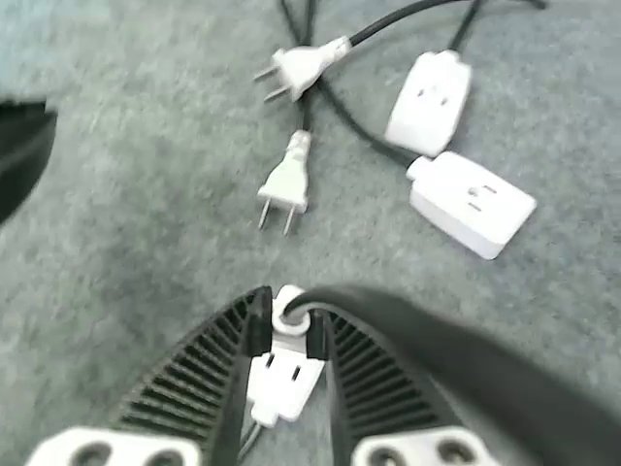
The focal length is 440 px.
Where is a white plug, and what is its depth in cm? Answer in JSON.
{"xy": [460, 196], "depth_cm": 20.1}
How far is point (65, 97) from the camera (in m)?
0.238
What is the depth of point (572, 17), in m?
0.255
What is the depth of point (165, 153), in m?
0.229
